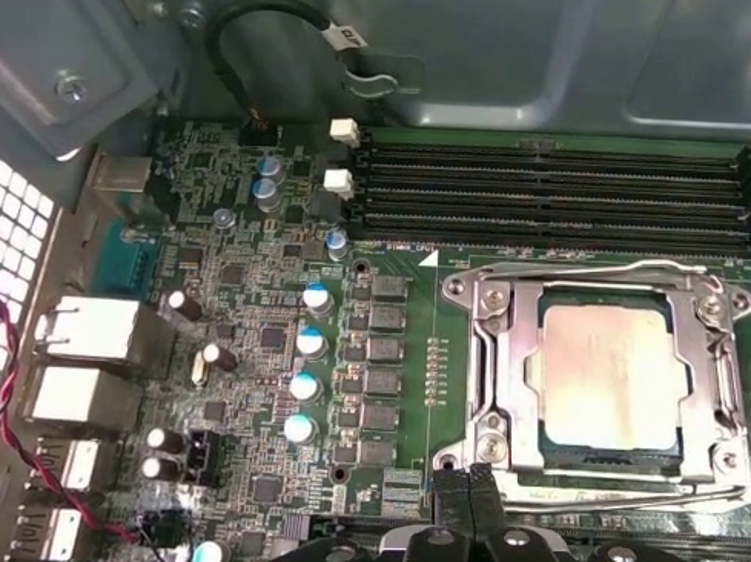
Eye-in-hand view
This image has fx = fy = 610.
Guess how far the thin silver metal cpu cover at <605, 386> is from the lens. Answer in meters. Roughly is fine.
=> 0.18 m
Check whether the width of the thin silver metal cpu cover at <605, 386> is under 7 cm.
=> Yes
